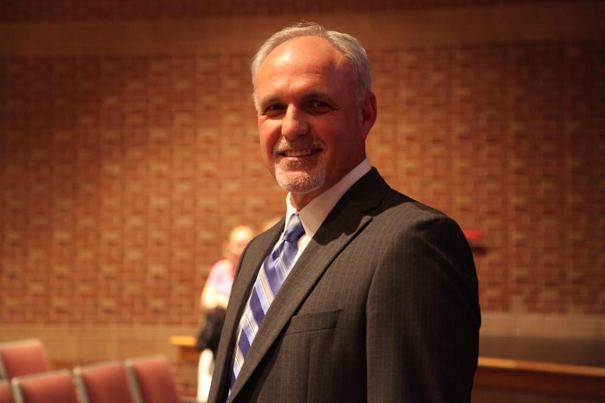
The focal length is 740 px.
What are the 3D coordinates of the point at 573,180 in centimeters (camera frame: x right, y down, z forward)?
(265, -21, 727)

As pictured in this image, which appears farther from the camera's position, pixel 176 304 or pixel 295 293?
pixel 176 304

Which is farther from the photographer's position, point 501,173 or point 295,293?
point 501,173

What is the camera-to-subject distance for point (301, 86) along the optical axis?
5.52 feet

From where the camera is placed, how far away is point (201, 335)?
5957 millimetres

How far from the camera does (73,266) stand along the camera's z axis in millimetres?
8132

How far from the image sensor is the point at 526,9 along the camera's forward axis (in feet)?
24.5

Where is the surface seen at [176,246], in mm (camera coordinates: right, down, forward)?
(-1355, 487, 7992)

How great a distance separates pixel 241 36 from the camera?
7.99 meters

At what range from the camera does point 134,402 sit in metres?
4.36

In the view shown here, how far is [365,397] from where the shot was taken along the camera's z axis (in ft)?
4.88

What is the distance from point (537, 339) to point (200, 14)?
4834 millimetres

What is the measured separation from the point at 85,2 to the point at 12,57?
103 centimetres

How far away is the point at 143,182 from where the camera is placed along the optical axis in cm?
806

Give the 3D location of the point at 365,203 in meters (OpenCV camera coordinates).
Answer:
(0.14, 0.00, 1.68)

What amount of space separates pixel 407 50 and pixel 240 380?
6.48 metres

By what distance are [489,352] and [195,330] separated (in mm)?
3109

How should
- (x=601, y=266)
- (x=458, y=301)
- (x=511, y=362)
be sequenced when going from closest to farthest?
(x=458, y=301) < (x=511, y=362) < (x=601, y=266)

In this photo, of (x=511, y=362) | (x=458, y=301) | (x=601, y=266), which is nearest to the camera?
(x=458, y=301)

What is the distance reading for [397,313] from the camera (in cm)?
145

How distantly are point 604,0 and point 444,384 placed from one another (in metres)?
6.86

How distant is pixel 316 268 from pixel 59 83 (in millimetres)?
7341

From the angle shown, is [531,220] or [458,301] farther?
[531,220]
